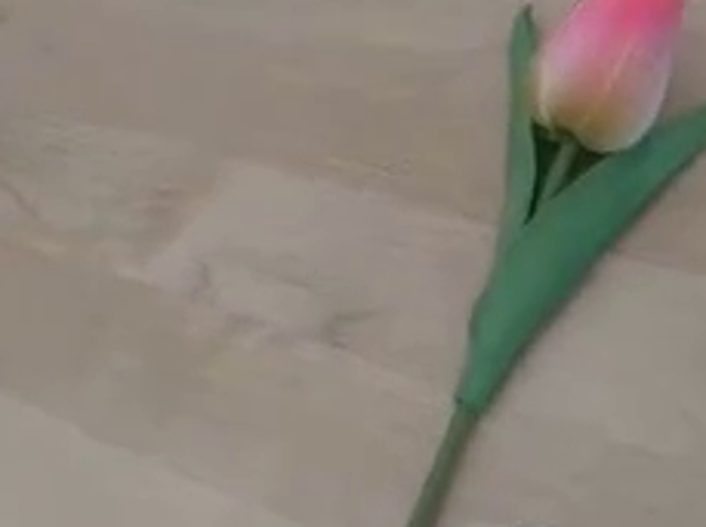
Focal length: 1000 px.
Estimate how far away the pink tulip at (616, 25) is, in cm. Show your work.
Physical span: about 2.7 cm
Edges: (574, 4), (674, 54)
Span in the image = sqrt((674 - 574)^2 + (54 - 4)^2) = 112 px
Depth = focal length * physical span / span in the image = 1000 * 2.7 / 112 = 24.1 cm
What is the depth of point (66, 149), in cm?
33.2
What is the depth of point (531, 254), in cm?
25.2
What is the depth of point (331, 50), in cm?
30.9
